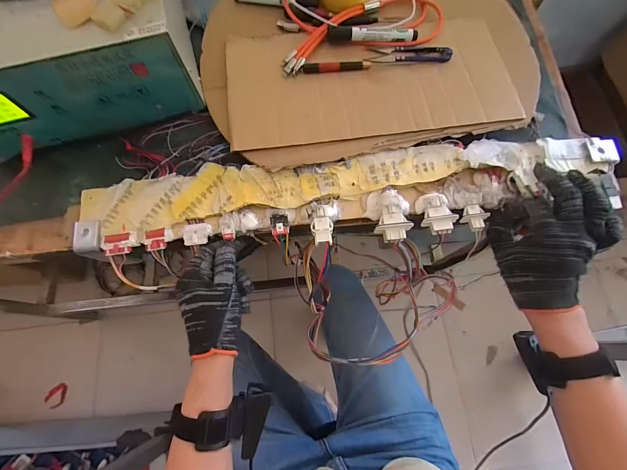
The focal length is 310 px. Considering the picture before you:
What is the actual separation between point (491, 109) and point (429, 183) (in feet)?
0.461

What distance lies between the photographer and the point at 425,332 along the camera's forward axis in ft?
3.530

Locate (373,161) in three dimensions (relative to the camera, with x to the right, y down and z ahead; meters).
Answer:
(0.076, -0.093, 0.394)

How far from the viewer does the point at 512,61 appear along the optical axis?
443 mm

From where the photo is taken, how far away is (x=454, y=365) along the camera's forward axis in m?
1.056

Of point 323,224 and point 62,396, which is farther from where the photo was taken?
point 62,396

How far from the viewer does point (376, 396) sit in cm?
51.6

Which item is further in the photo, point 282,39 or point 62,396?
point 62,396

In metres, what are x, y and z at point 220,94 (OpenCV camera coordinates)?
(-0.132, -0.198, 0.437)

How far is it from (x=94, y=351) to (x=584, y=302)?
6.088 ft

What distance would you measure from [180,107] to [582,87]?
1278 millimetres

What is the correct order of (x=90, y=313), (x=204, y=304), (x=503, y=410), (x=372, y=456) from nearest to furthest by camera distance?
(x=204, y=304) → (x=372, y=456) → (x=503, y=410) → (x=90, y=313)

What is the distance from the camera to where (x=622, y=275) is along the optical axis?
108.5 centimetres

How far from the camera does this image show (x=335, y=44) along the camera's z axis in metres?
0.448

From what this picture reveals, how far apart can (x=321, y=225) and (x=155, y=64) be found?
0.877 feet

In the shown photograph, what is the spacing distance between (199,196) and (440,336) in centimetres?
99.2

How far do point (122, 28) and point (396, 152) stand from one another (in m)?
0.333

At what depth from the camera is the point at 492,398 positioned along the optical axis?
1011 millimetres

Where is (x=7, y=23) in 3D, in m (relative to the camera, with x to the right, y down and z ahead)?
(-0.327, -0.227, 0.332)

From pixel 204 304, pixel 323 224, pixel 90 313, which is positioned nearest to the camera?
pixel 204 304

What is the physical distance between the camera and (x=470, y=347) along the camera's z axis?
106.2 cm

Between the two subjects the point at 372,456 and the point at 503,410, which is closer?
the point at 372,456

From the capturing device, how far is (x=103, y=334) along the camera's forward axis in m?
1.103
